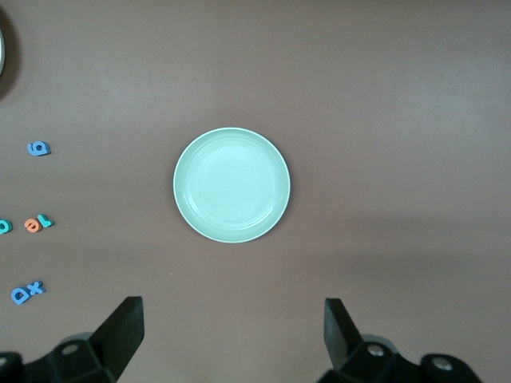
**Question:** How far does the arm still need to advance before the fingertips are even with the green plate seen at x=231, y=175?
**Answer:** Roughly 15.1 inches ahead of the tips.

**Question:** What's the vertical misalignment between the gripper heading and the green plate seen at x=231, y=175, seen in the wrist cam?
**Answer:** You need 1.8 inches up.

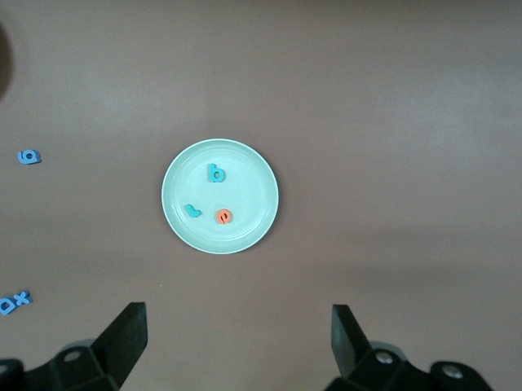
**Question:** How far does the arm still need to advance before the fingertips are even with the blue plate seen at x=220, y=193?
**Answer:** Roughly 15.5 inches ahead of the tips.

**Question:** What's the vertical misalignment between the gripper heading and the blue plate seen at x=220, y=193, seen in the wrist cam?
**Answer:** You need 0.8 inches up.

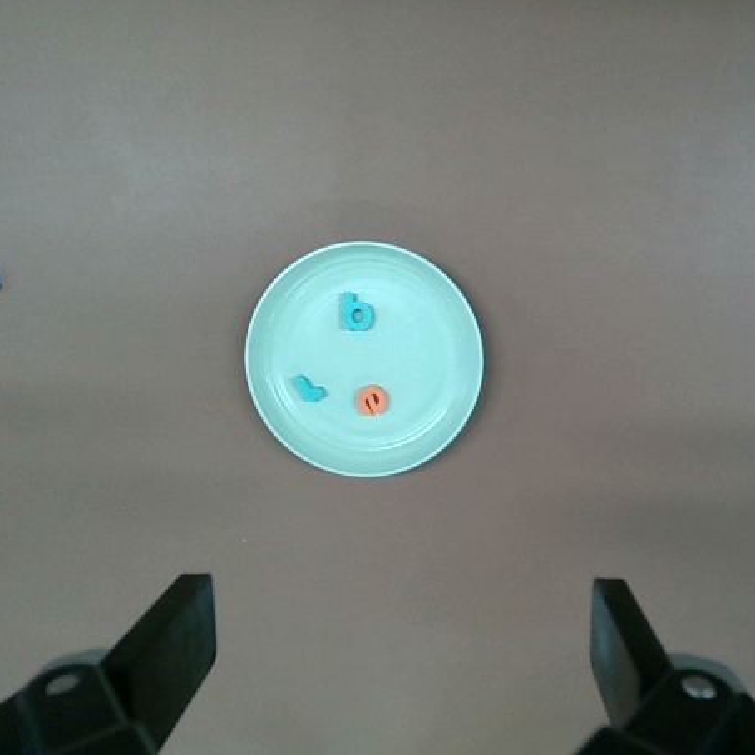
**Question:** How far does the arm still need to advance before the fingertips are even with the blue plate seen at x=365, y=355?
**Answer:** Roughly 15.6 inches ahead of the tips.

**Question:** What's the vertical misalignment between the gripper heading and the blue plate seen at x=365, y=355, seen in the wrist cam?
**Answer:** You need 0.7 inches up.

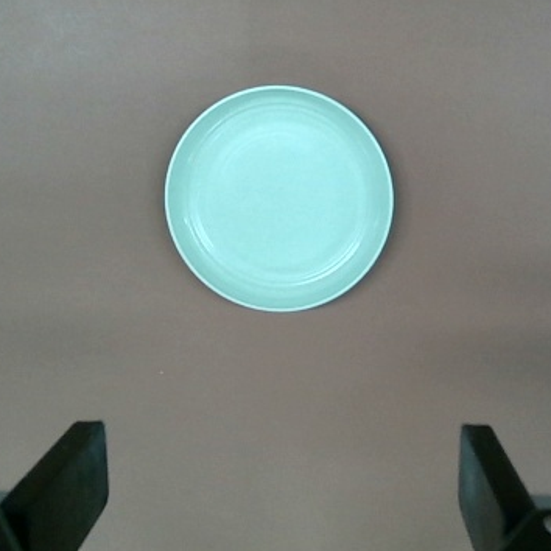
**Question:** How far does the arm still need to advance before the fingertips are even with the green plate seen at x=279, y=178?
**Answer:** Roughly 15.1 inches ahead of the tips.

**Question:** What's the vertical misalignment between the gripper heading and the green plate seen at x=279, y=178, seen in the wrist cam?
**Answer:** You need 2.0 inches up.

